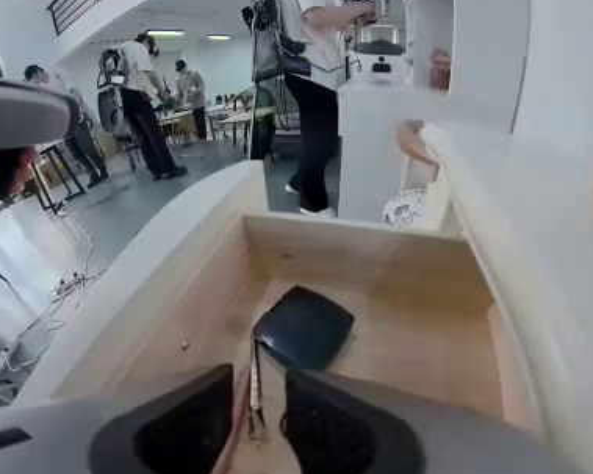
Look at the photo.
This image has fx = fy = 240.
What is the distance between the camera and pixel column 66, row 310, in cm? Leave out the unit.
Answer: 90.4
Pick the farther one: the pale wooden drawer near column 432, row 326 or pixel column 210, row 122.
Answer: pixel column 210, row 122
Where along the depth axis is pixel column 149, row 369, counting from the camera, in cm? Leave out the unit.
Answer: 11.6
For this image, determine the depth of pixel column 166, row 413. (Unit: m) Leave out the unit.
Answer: 0.051
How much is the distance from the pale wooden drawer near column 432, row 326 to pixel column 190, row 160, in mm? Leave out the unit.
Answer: 2947
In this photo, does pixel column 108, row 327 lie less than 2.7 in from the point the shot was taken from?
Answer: No
